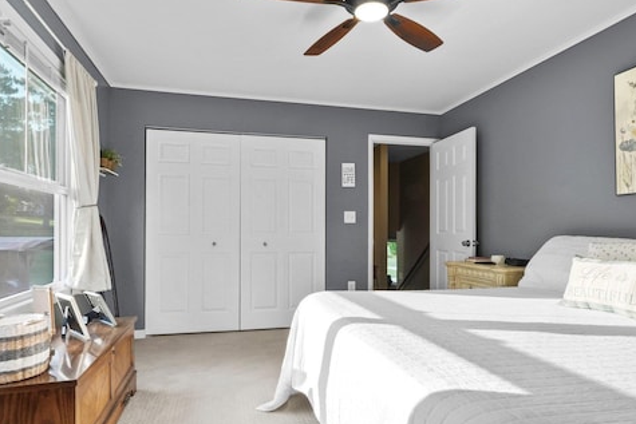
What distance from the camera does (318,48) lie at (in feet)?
8.83

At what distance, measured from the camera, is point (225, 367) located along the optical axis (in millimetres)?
3101

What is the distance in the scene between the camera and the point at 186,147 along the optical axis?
4196 mm

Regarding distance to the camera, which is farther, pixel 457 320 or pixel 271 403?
pixel 271 403

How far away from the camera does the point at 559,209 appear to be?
3187 mm

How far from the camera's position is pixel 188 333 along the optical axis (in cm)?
409

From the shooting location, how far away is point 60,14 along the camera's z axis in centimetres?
268

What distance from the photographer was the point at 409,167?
25.5 feet

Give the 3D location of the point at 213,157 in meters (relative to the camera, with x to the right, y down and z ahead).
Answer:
(-1.09, -0.56, 4.25)

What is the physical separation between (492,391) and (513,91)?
3.42m

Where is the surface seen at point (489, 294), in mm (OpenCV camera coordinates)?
(1014, 495, 2362)

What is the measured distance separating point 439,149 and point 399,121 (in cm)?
59

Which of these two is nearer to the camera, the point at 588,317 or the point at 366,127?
the point at 588,317

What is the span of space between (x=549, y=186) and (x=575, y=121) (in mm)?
525

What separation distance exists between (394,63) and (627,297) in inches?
96.7

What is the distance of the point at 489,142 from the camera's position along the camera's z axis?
4.04 metres

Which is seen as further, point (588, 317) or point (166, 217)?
point (166, 217)

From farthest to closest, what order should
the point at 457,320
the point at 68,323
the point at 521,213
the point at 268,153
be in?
1. the point at 268,153
2. the point at 521,213
3. the point at 68,323
4. the point at 457,320

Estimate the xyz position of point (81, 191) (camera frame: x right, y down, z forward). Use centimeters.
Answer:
(-166, -14, 285)

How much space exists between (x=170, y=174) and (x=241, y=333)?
178 centimetres

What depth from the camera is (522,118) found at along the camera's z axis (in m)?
3.60

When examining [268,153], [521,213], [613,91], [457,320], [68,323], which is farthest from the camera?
[268,153]

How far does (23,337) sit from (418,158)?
6707mm
